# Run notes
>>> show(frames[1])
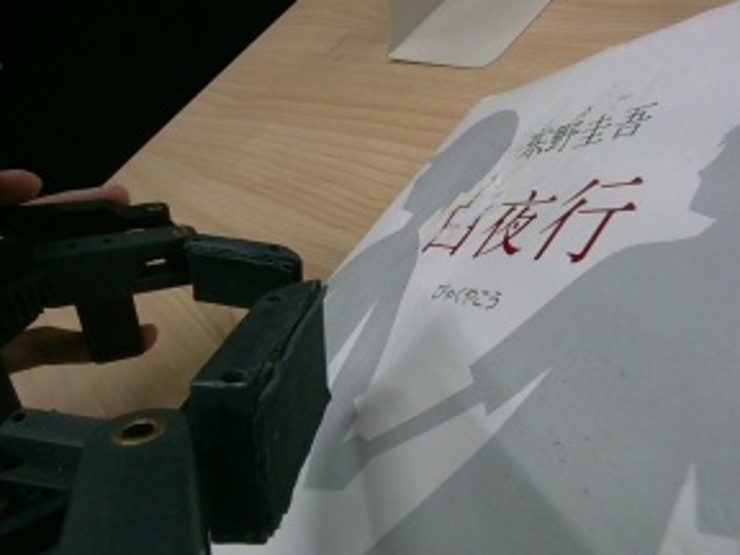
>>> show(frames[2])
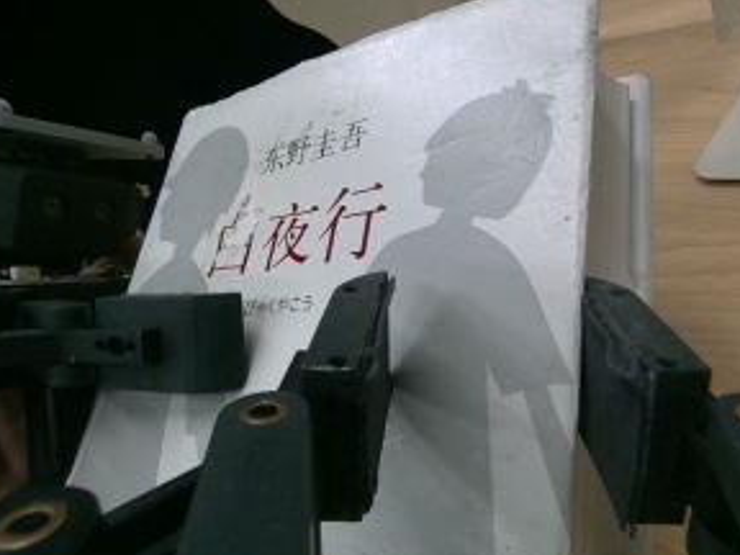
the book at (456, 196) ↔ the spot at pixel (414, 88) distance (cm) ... 4
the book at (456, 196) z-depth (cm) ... 11
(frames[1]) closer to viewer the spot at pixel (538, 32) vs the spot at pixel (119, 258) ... spot at pixel (119, 258)
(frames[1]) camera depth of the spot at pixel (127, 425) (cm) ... 7
